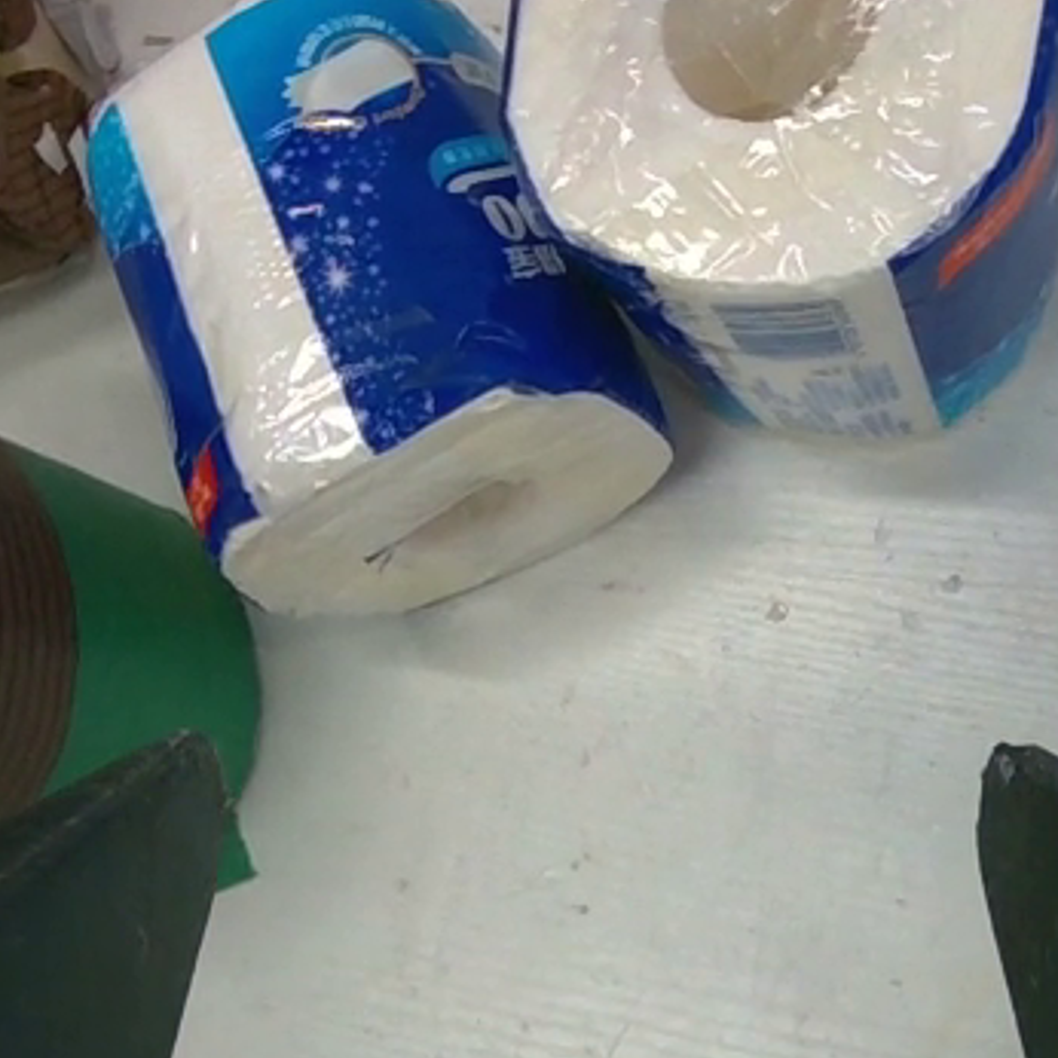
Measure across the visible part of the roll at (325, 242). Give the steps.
Physical span ≈ 14.1 cm
Edge pixels: (221, 18), (482, 581)
Apparent span = √((482 − 221)² + (581 − 18)²) = 621 px
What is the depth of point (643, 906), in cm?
33.2
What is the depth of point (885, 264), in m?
0.22
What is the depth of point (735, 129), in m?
0.23
